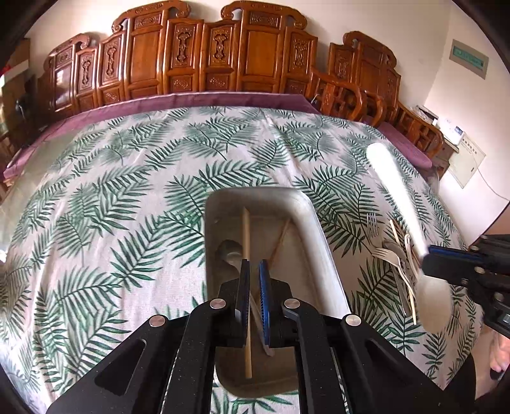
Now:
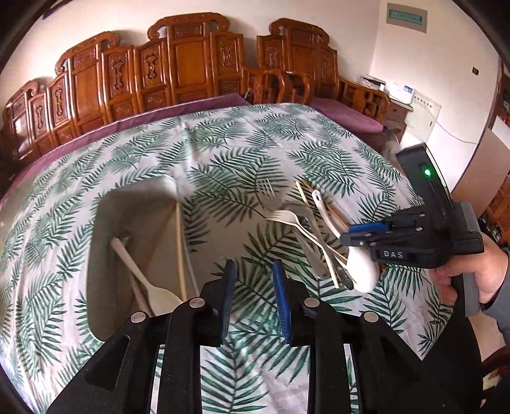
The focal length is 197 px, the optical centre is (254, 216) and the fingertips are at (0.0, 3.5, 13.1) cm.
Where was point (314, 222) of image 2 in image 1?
[405, 264]
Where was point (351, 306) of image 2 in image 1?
[419, 340]
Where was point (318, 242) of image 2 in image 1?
[408, 283]
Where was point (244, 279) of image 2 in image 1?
[359, 313]
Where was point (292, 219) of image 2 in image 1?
[395, 260]
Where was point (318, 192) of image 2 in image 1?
[408, 236]
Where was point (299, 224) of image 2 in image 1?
[399, 266]
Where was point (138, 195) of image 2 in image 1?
[253, 201]
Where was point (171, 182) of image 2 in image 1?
[300, 198]
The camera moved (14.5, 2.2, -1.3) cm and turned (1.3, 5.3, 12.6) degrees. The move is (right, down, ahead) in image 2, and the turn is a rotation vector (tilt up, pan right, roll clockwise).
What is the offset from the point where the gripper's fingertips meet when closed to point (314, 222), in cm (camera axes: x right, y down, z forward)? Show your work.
Match in image 1: (405, 264)
Lens distortion: too large to triangulate
Depth by eye ≈ 27.8 cm
Right of the camera ≈ 8.7 cm
Down from the camera ≈ 0.9 cm
From the fingertips = (right, down, depth) − fingertips = (8.7, 0.9, 27.8) − (0.0, 3.5, 13.1) = (8.7, -2.6, 14.7) cm
Between the fingers? no
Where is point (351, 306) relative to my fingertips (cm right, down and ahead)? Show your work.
Match in image 1: (419, 340)
Lens distortion: too large to triangulate
Depth by eye ≈ 19.7 cm
Right of the camera ≈ 11.6 cm
Down from the camera ≈ 10.8 cm
From the fingertips = (right, down, depth) − fingertips = (11.6, 10.8, 19.7) − (0.0, 3.5, 13.1) = (11.6, 7.3, 6.6) cm
Between the fingers? no
